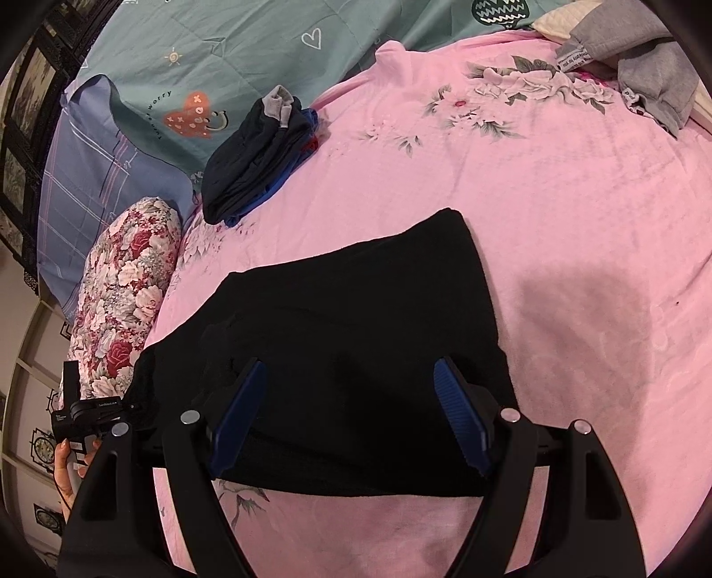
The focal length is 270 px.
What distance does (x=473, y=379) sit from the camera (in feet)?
0.401

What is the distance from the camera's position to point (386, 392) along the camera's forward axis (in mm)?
146

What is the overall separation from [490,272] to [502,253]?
0.018 meters

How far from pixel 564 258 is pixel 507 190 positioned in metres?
0.079

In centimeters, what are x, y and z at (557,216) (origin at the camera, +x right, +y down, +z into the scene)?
(14.4, -5.1, 14.8)

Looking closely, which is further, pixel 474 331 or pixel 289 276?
pixel 289 276

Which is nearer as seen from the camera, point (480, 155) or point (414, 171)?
point (480, 155)

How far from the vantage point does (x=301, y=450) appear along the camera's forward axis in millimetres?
149

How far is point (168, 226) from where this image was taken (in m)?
0.574

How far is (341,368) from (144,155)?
73.7 centimetres

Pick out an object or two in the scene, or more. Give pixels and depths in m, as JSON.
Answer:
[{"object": "pink bedsheet", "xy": [579, 213], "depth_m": 0.138}, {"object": "black pants", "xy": [356, 338], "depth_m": 0.175}]

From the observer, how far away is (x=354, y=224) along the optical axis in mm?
269

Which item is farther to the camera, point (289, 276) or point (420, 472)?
point (289, 276)

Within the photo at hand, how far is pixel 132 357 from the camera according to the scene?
16.49 inches

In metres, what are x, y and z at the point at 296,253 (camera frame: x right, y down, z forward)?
(-0.063, -0.041, 0.300)

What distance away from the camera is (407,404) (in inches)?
5.37

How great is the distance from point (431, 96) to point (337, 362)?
0.375 meters

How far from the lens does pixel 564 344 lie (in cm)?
11.2
